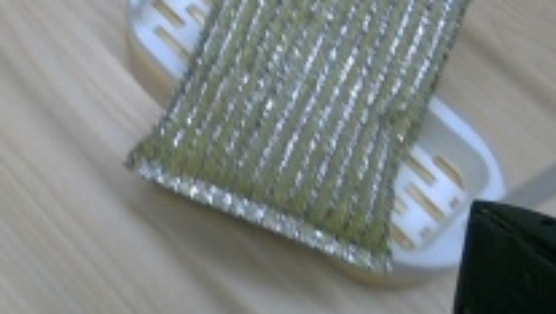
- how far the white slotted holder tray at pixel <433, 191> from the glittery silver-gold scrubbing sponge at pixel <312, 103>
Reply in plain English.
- Roughly 5.9 centimetres in a straight line.
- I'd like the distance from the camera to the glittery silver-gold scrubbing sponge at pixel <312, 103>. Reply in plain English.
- Close to 20.6 centimetres.
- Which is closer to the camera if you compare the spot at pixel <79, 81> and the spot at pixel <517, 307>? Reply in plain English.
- The spot at pixel <517, 307>, I think.
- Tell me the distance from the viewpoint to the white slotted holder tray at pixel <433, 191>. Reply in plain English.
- Estimated at 22.8 centimetres.
